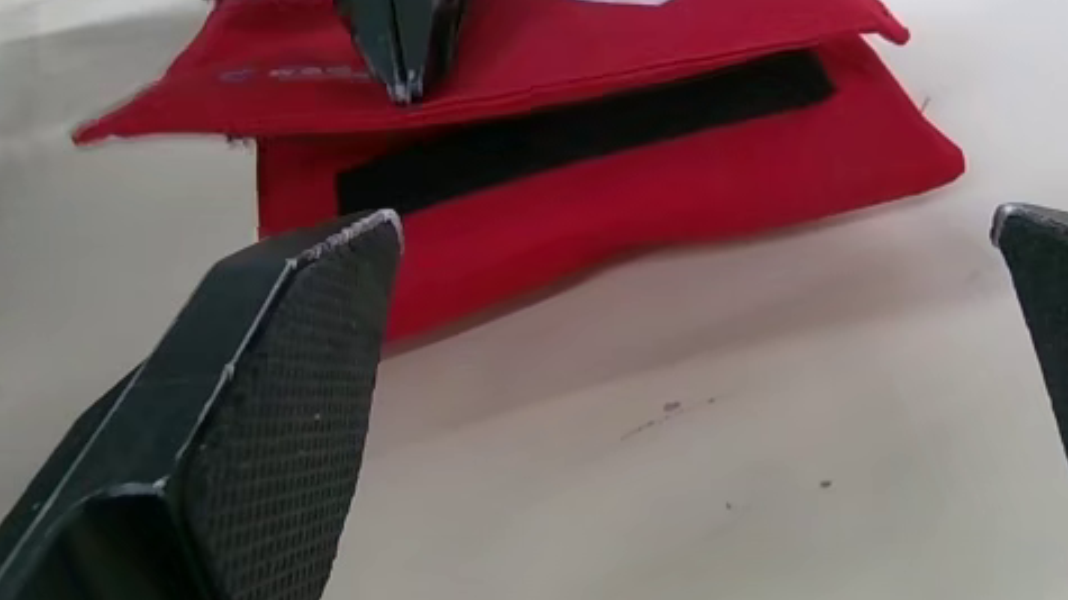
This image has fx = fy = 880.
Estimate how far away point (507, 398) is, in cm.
20.3
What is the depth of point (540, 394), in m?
0.203
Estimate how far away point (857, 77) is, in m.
0.242
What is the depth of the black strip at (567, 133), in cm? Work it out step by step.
Actual size ≈ 13.5 cm
Edges: (338, 195), (822, 66)
Apparent size = √((822 − 338)² + (195 − 66)²) = 501 px
Depth = focal length × actual size / apparent size = 880 × 13.5 / 501 = 23.7 cm
